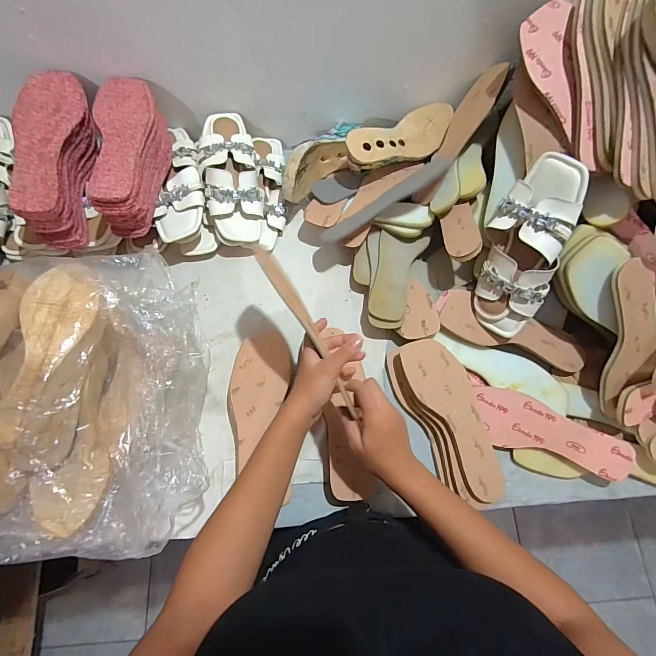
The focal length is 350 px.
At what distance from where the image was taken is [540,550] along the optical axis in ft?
3.898

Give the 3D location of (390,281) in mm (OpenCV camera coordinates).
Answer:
(102, -75, 574)

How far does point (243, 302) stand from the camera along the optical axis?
2.011 ft

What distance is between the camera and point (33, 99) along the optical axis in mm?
530

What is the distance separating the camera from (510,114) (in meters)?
0.530

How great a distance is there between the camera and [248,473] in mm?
367

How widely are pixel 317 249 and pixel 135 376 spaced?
0.366 meters

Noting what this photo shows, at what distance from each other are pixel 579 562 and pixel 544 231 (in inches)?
49.83

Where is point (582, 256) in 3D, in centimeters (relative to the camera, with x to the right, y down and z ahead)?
(34.8, -9.8, 48.2)

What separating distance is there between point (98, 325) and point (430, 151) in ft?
2.014

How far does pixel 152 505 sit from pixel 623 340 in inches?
25.00

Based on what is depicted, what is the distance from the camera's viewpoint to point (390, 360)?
1.898 feet

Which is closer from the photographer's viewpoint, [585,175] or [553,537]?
[585,175]

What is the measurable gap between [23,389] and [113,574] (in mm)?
1085

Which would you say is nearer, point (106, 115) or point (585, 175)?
point (585, 175)

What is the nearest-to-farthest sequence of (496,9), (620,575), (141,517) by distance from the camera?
(141,517)
(496,9)
(620,575)

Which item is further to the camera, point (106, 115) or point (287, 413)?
point (106, 115)

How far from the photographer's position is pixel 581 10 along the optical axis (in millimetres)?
448

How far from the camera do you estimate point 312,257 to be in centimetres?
64.4

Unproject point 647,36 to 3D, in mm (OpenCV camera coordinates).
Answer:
(353, -323, 390)

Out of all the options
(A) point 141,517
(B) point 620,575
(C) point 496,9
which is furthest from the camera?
(B) point 620,575

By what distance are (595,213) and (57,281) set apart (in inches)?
26.74

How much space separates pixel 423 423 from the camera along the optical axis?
1.795ft
